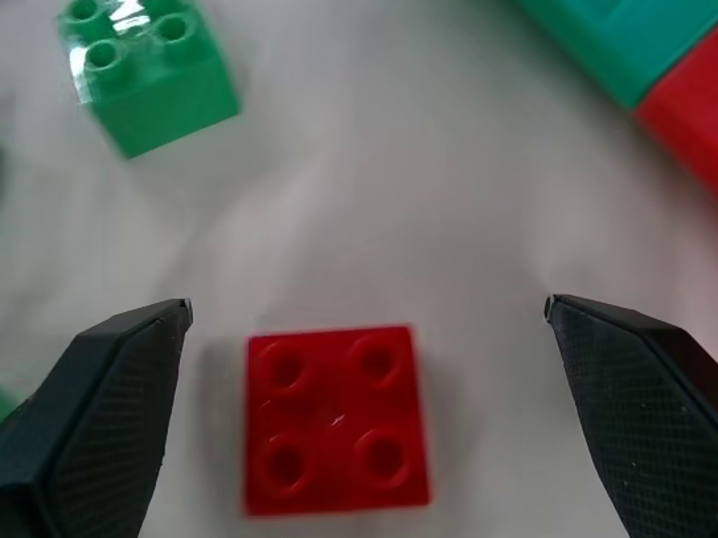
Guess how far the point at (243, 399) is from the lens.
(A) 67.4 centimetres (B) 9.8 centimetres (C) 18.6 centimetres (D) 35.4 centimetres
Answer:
(B)
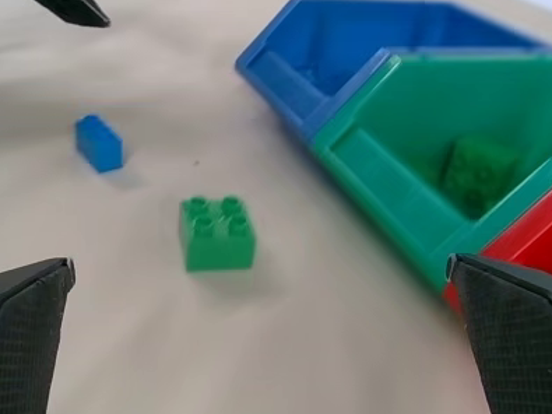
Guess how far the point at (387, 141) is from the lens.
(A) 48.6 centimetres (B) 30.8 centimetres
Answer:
(B)
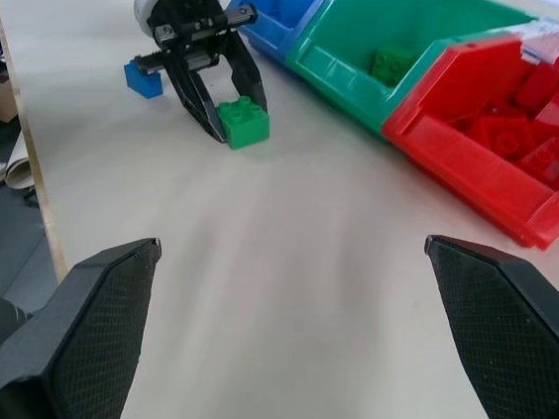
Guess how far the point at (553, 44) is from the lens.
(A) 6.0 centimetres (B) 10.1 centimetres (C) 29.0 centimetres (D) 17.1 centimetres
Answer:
(C)
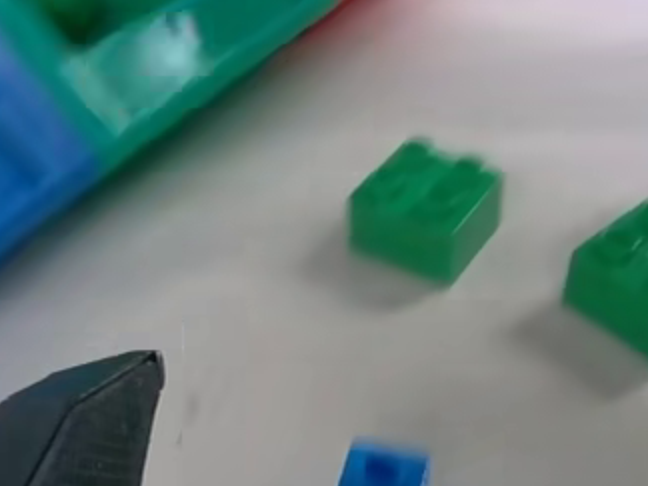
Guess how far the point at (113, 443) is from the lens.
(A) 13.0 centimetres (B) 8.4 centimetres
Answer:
(B)
